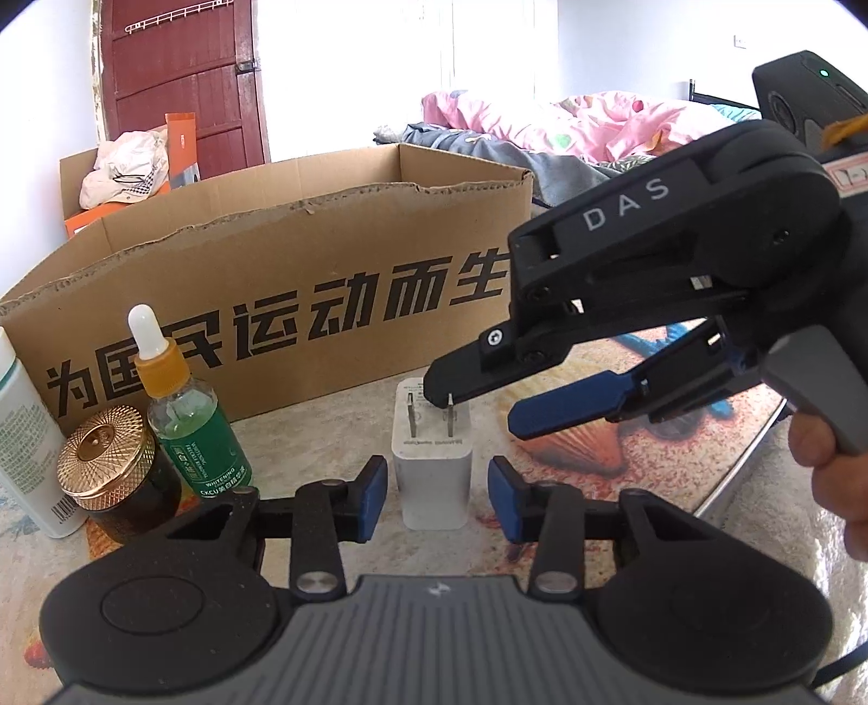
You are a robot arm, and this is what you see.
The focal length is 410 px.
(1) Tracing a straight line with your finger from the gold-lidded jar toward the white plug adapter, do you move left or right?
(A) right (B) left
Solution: (A) right
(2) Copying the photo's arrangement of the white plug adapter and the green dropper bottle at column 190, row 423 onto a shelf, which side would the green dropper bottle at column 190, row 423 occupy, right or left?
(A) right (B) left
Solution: (B) left
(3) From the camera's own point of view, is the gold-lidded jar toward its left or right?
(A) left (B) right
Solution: (A) left
